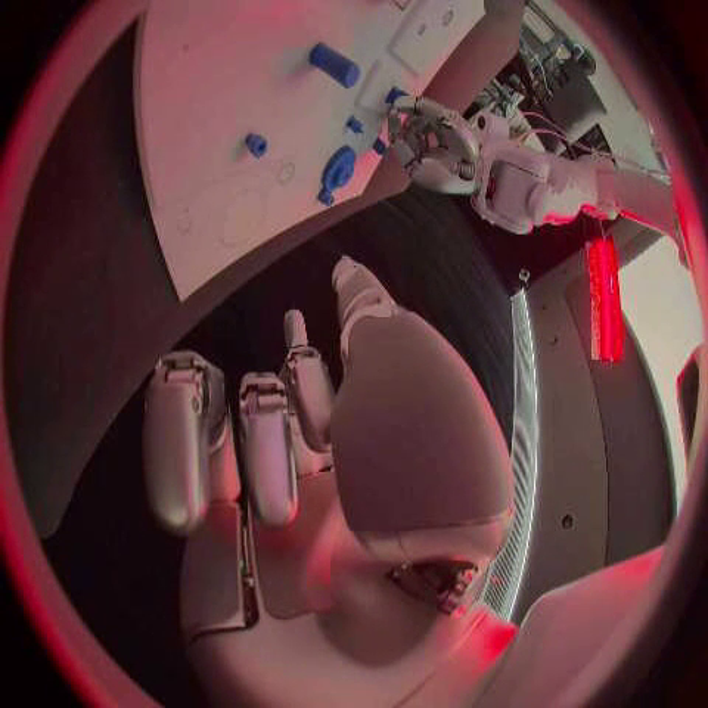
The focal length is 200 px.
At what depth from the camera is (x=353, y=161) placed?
0.776 feet

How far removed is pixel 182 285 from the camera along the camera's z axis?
0.16 metres

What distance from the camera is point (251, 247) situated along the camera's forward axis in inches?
8.93

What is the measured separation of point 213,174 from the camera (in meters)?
0.11

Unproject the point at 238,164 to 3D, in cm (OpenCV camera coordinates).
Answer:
(-9.1, -12.5, 12.0)

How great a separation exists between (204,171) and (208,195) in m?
0.02

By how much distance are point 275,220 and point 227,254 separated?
72 millimetres

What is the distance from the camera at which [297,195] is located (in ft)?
0.74

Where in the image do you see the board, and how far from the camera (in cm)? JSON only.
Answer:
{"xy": [205, 221], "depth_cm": 13.6}

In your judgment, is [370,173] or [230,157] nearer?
[230,157]

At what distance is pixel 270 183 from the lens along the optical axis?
0.564ft

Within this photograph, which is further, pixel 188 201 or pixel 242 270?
pixel 242 270

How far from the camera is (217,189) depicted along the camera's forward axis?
0.12 m

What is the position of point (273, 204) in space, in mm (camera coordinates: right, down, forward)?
(-89, -143, 202)

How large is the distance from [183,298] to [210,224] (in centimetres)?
7.8

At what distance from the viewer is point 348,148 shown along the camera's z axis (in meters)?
0.22

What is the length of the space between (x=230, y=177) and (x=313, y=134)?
9.8cm

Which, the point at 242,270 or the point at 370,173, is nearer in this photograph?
the point at 242,270
